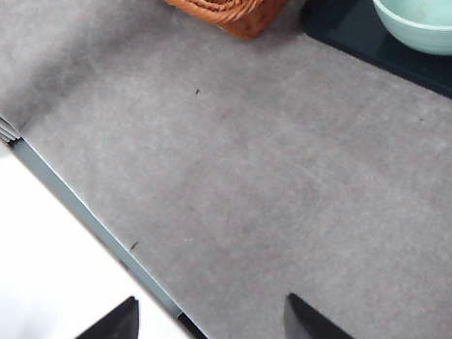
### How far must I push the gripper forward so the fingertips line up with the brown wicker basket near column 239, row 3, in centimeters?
28.1 cm.

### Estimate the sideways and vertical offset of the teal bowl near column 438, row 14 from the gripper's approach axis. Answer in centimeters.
In the gripper's own frame, pointing the fingers straight at the teal bowl near column 438, row 14 calls for a shift of 18.2 cm to the right and 8.8 cm up.

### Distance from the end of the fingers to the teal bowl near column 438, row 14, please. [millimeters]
About 341 mm.

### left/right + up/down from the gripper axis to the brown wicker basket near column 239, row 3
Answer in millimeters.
Go 23 mm to the right and 96 mm up.

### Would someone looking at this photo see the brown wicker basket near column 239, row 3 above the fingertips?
Yes.

